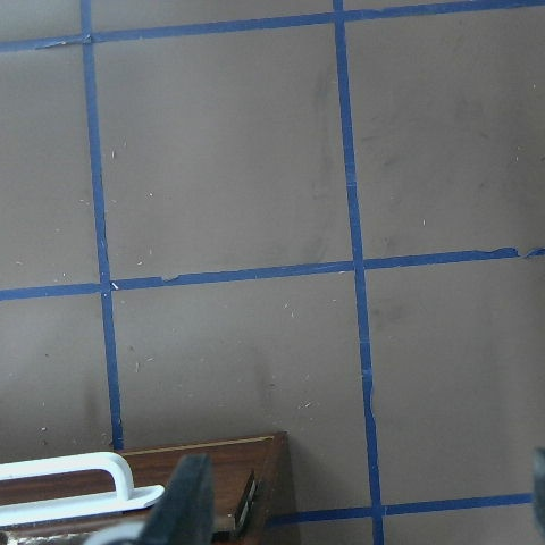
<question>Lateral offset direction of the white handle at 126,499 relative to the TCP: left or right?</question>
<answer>Left</answer>
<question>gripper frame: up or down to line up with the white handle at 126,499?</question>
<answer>Down</answer>
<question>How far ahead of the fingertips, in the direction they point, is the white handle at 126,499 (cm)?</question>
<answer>20.4 centimetres</answer>
